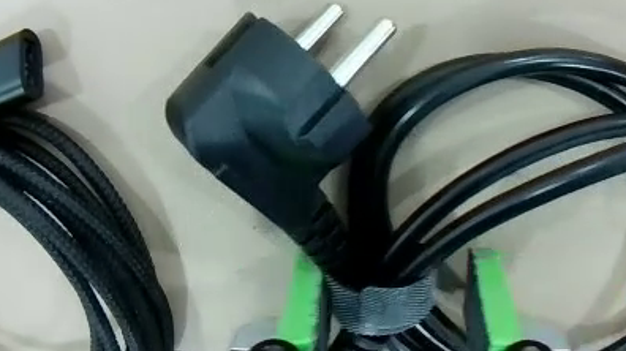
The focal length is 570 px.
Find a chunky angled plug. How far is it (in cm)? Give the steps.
Pixel: (258, 122)
Edge pixels: (168, 103), (354, 145)
Size in the image = sqrt((354 - 168)^2 + (145 - 103)^2) = 191 px
Physical size ≈ 4.0 cm
Distance = focal length * physical size / size in the image = 570 * 4.0 / 191 = 11.9 cm
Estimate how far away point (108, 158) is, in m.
0.14
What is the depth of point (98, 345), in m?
0.14
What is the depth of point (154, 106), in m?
0.14
